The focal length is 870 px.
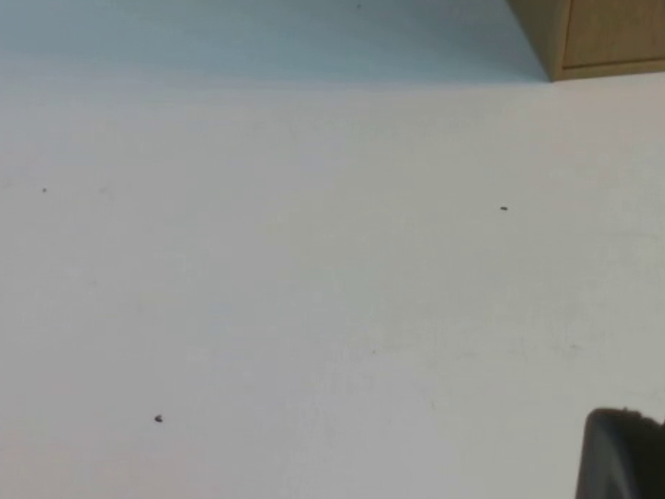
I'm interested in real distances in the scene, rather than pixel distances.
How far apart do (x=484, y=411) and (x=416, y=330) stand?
0.040m

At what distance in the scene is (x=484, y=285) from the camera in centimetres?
30.2

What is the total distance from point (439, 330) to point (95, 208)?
0.150 metres

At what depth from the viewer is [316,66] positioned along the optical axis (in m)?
0.421

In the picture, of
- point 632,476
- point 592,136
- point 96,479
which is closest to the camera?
point 632,476

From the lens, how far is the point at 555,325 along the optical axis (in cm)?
28.2

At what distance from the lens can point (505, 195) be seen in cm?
33.7

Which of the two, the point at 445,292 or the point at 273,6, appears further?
the point at 273,6

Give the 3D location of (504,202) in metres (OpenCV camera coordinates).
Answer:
(0.065, -0.018, 0.334)

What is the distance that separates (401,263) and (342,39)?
0.168m

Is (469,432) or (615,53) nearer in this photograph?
(469,432)

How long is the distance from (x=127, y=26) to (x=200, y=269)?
20.5 cm

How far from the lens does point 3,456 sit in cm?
26.0

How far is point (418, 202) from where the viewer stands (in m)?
0.337

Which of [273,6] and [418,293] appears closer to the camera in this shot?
[418,293]

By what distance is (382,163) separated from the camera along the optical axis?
357 millimetres

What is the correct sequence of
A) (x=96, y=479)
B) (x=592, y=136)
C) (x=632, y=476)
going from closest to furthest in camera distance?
(x=632, y=476)
(x=96, y=479)
(x=592, y=136)

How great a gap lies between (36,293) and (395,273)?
0.129m

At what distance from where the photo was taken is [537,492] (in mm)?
240

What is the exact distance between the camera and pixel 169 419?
0.875 feet

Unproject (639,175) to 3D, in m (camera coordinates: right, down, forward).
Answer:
(0.119, -0.029, 0.340)

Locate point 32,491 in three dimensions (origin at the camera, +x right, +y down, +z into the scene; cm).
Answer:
(-8.7, 7.0, 25.0)

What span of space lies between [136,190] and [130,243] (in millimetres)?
33
